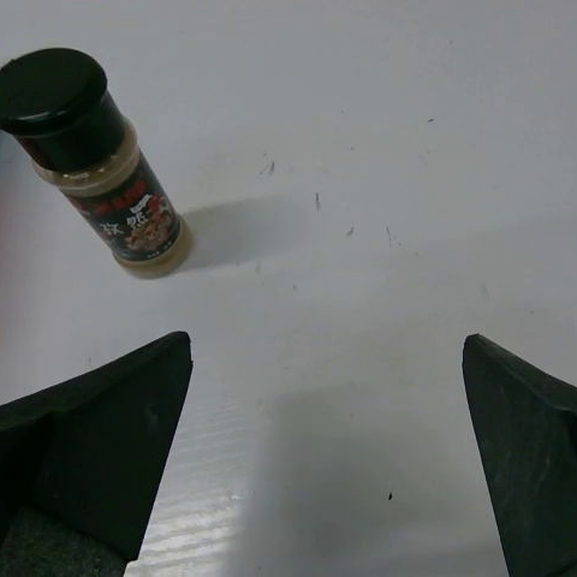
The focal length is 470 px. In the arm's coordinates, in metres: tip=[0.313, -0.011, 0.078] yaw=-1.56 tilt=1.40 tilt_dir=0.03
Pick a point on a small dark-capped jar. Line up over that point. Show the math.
Small dark-capped jar: at (49, 99)
Going straight down, the gripper lands at: (340, 403)
Error right in the picture ≈ -0.090 m
Error up in the picture ≈ 0.073 m
Picture right, in the arm's axes = (cos(yaw), sin(yaw)) = (cos(-1.56), sin(-1.56)) = (0.011, -1.000)
Picture up, in the arm's axes = (-sin(yaw), cos(yaw)) = (1.000, 0.011)
Move = error right · picture right + error up · picture up = -0.090 · (0.011, -1.000) + 0.073 · (1.000, 0.011) = (0.072, 0.091) m
Target = tip + move = (0.313, -0.011) + (0.072, 0.091) = (0.385, 0.080) m
Distance to move = √(0.072² + 0.091²) = 0.116 m
Lined up before the move (within 0.02 m)? 0.116 ≥ 0.02, so no
